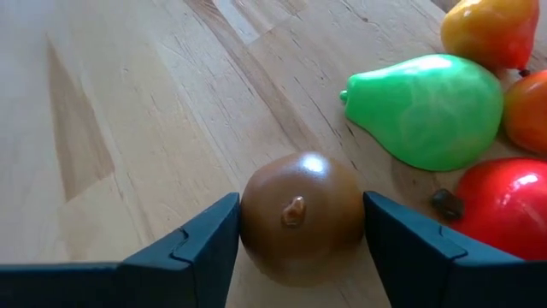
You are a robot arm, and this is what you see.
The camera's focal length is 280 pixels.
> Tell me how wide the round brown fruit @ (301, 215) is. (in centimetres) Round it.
4 centimeters
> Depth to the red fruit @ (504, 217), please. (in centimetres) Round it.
8 centimeters
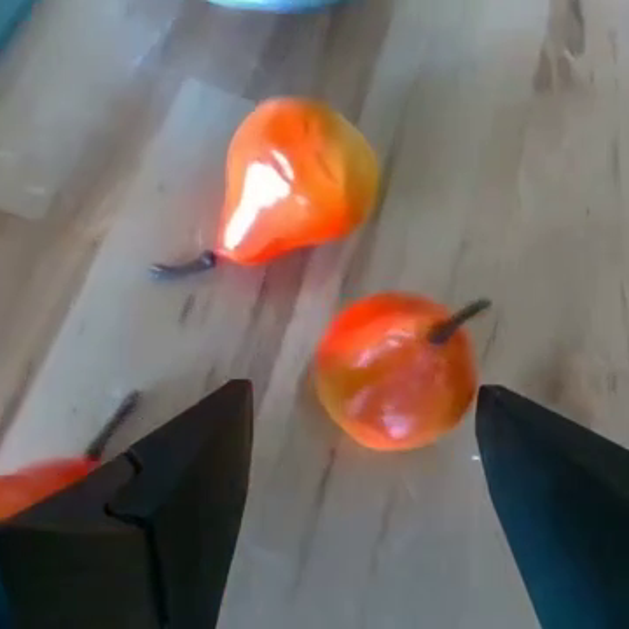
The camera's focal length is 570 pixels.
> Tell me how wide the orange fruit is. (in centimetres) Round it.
3 centimeters
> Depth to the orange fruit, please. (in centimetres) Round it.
10 centimeters
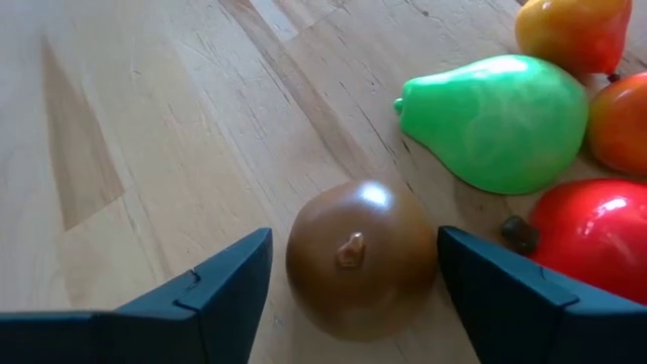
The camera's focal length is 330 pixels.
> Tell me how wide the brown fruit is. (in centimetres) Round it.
4 centimeters
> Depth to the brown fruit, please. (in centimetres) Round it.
9 centimeters
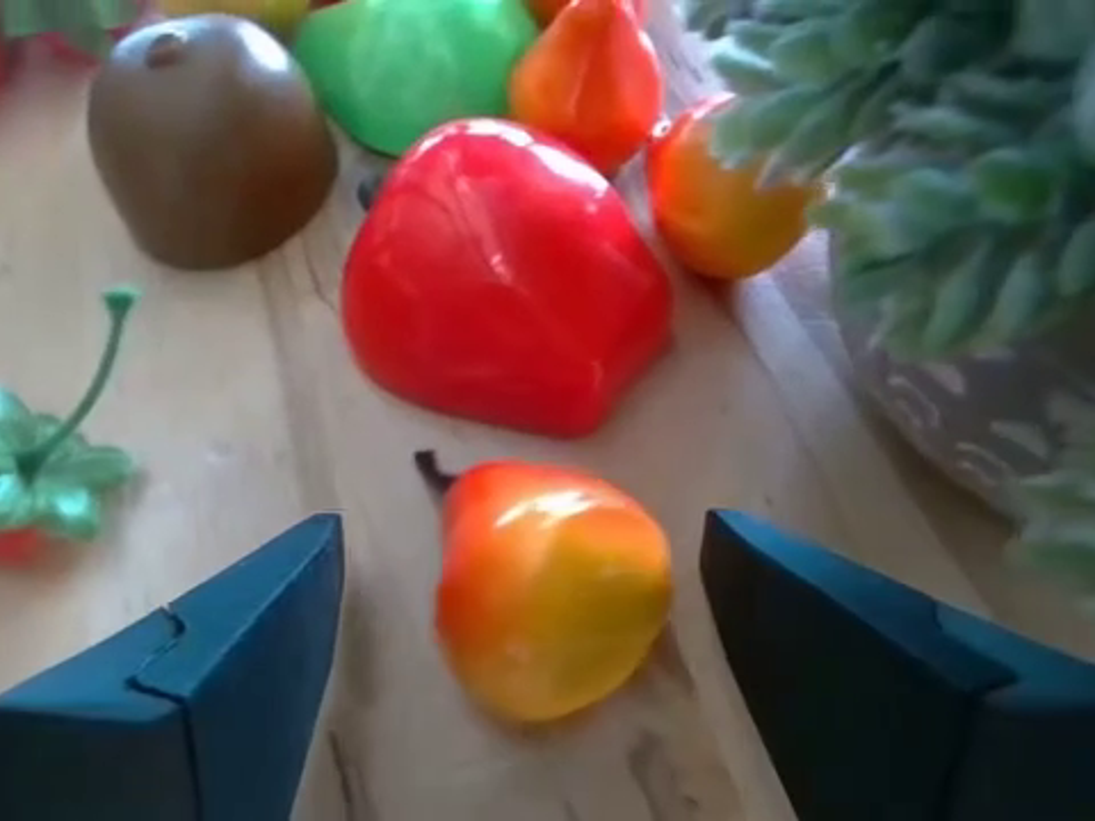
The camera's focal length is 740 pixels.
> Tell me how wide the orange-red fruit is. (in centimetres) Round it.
3 centimeters
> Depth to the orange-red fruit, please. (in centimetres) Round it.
9 centimeters
